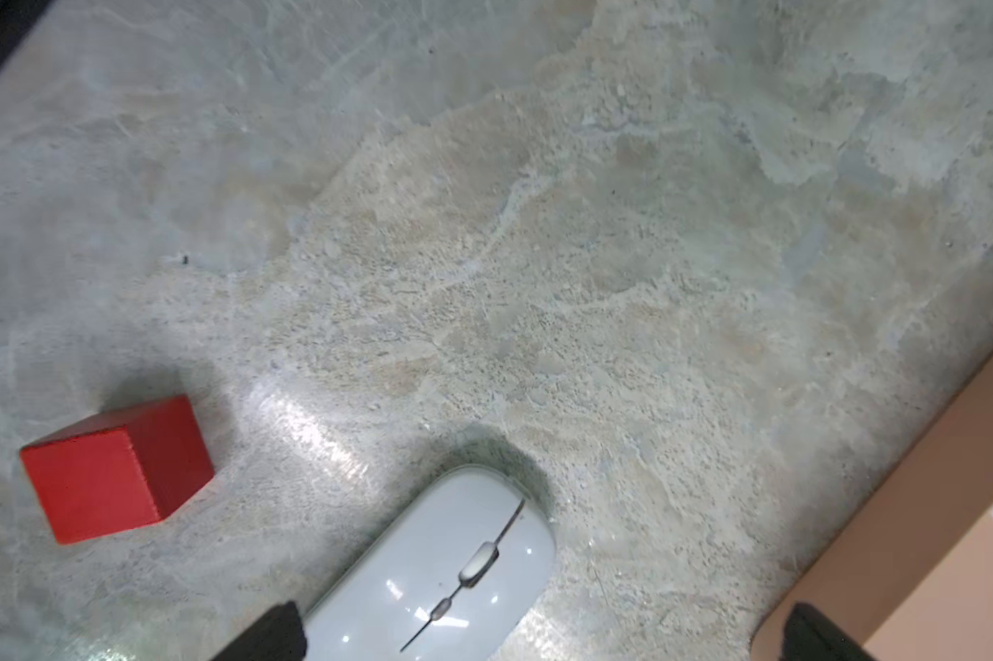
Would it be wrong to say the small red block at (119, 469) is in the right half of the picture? yes
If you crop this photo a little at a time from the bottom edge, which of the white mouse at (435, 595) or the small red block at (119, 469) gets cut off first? the white mouse
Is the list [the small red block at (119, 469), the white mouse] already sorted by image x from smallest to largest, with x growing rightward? yes
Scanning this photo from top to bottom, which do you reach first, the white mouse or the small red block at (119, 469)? the small red block
